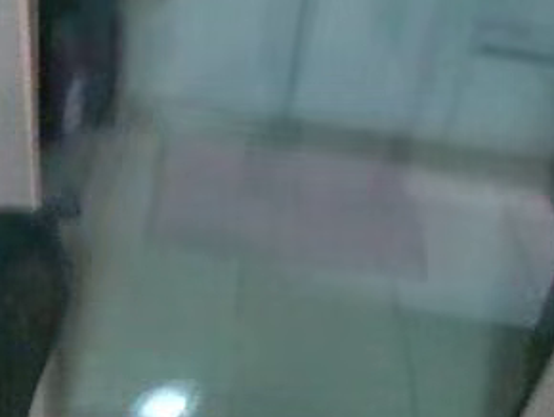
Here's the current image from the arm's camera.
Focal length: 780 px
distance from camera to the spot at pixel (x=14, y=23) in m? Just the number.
0.464

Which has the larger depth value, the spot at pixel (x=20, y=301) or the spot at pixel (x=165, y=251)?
spot at pixel (x=165, y=251)

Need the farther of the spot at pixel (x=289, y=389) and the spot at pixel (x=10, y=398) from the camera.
spot at pixel (x=289, y=389)

